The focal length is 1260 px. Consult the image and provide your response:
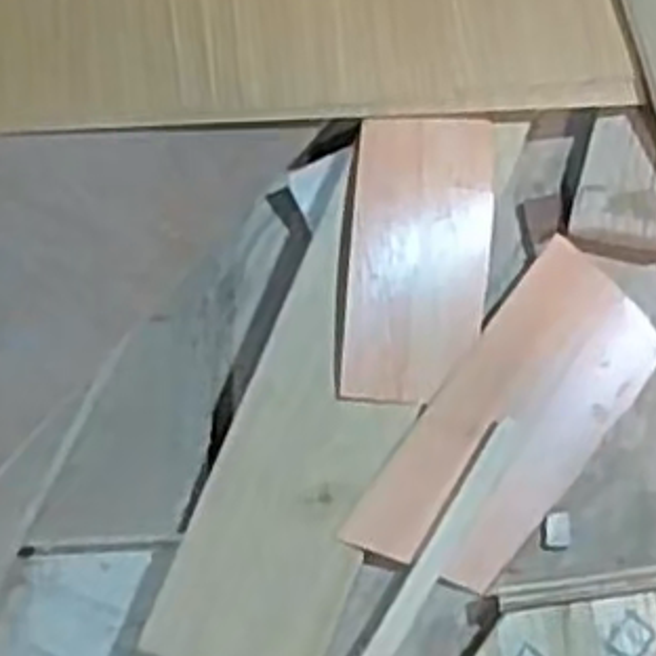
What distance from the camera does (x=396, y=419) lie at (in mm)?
641

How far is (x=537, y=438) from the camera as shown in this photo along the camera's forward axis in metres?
0.64

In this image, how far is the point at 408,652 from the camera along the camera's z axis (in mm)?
616

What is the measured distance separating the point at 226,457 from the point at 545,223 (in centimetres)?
21.5

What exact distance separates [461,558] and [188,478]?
143mm

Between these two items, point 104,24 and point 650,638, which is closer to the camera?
point 650,638

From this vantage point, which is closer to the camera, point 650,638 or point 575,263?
point 650,638

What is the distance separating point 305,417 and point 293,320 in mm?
50

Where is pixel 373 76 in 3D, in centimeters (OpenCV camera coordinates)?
(2.5, -13.6, 67.2)

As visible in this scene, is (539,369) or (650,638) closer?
(650,638)

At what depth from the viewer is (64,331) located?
0.62 m

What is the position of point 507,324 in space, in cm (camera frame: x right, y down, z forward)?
(9.5, -0.2, 65.8)

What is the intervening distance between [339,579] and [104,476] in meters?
0.13

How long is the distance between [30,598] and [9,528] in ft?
0.13

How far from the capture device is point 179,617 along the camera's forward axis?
61.1 centimetres

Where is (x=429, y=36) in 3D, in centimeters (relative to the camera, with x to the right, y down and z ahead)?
(5.6, -16.0, 68.2)

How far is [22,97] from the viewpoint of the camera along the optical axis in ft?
2.15

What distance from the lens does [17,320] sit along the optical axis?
616mm

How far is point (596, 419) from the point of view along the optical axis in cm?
64.3

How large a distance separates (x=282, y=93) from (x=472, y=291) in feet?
0.48

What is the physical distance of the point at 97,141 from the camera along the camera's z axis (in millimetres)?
638
